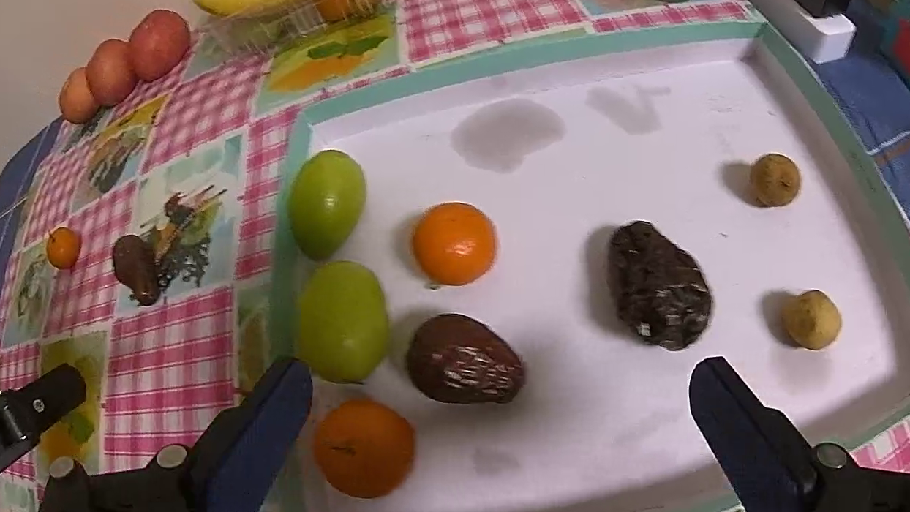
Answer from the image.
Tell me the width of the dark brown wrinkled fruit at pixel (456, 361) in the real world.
That'd be about 0.041 meters.
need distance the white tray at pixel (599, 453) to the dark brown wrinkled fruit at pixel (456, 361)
Approximately 0.066 meters.
